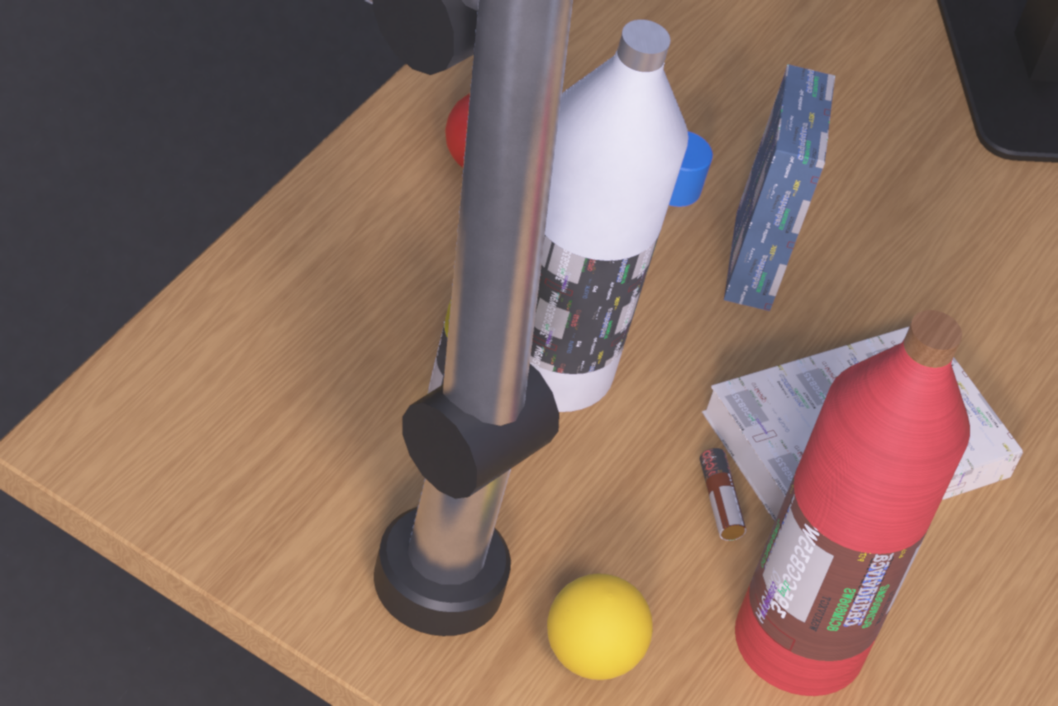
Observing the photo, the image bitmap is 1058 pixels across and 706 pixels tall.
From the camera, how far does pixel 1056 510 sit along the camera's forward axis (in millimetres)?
1955

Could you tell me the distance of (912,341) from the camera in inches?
63.33

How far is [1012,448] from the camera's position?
1.95 metres

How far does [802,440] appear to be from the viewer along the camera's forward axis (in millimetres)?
1917

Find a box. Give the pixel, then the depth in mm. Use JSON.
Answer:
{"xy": [779, 187], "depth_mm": 1937}

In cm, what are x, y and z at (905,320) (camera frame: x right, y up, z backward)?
(27.3, 2.4, -204.8)

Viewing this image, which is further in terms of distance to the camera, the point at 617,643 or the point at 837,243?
the point at 837,243

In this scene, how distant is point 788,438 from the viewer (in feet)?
6.28

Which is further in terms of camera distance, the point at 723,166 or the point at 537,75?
the point at 723,166

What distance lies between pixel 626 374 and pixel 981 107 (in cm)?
42.2

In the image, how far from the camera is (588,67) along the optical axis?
2162mm

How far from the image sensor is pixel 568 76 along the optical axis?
2.15 metres

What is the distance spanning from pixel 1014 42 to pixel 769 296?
0.38 m

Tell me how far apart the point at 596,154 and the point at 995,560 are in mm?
414

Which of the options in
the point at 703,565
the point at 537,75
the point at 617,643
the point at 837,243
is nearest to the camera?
the point at 537,75

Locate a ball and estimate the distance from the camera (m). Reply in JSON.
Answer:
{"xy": [599, 627], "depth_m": 1.745}

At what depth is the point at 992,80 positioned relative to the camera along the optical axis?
7.290ft

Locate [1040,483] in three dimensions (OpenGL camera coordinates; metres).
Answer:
(0.357, -0.091, -1.969)

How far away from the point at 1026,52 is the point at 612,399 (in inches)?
20.52
